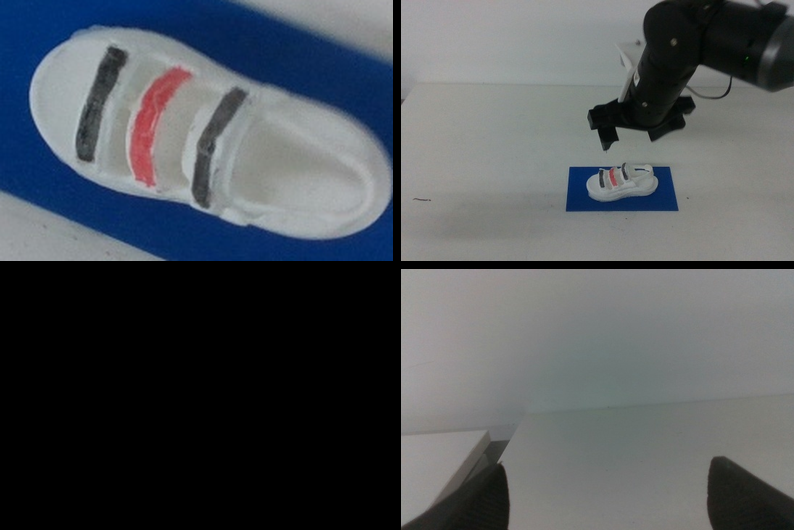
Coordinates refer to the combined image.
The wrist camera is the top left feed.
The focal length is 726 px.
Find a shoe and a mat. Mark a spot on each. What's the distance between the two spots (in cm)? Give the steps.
Shoe: pixel (202, 139), depth ≈ 22.4 cm
Mat: pixel (16, 34), depth ≈ 26.6 cm
Offset across the image ≈ 7.3 cm
Depth offset = 26.6 - 22.4 = 4.2 cm
Total distance = √(offset across the image² + depth offset²) = √(7.3² + 4.2²) = 8.4 cm
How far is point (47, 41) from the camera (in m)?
0.265
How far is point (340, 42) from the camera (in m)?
0.256
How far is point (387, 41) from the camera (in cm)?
25.5
